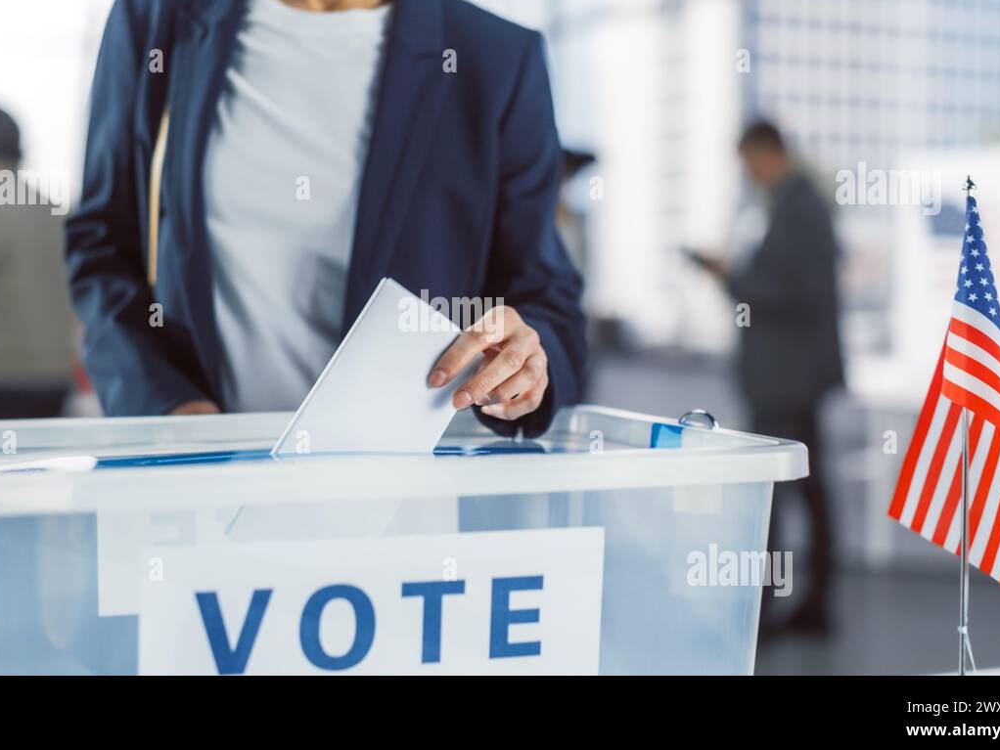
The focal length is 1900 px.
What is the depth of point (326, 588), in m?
1.11
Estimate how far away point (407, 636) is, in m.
1.12
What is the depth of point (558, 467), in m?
1.15
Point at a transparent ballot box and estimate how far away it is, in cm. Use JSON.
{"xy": [341, 547], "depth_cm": 110.7}
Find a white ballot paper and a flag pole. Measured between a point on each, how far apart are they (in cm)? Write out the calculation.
White ballot paper: at (379, 382), depth ≈ 116.5 cm
Flag pole: at (963, 534), depth ≈ 147.4 cm
Difference across the image ≈ 45.8 cm
Depth difference = 147.4 - 116.5 = 30.9 cm
Straight-line distance = √(difference across the image² + depth difference²) = √(45.8² + 30.9²) = 55.2 cm
